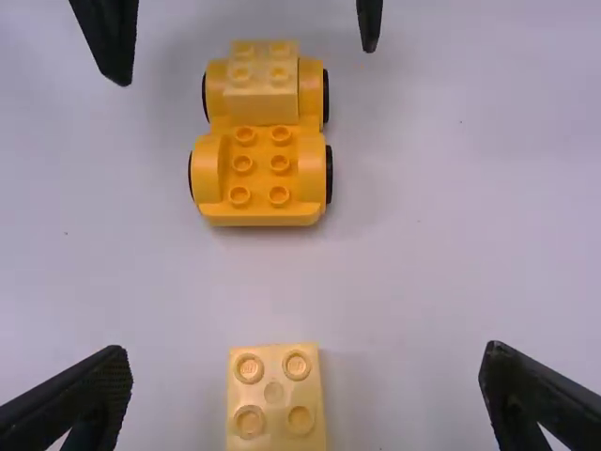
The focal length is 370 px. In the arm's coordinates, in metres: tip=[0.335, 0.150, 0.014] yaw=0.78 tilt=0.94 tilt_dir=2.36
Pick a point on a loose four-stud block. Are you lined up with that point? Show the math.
Loose four-stud block: at (275, 400)
Spot straight below the gripper: (305, 378)
Gap right in the picture: about -0.010 m
Gap up in the picture: about -0.007 m
Picture right, in the arm's axes = (cos(yaw), sin(yaw)) = (cos(0.78), sin(0.78)) = (0.711, 0.703)
Picture up, in the arm's axes = (-sin(yaw), cos(yaw)) = (-0.703, 0.711)
Move = gap right * picture right + gap up * picture up = -0.010 * (0.711, 0.703) + (-0.007) * (-0.703, 0.711) = (-0.002, -0.012) m
Target = tip + move = (0.335, 0.150) + (-0.002, -0.012) = (0.333, 0.138) m
Distance to move = sqrt((-0.002)^2 + (-0.012)^2) = 0.012 m
Lined up (within 0.02 m)? 0.012 < 0.02, so yes
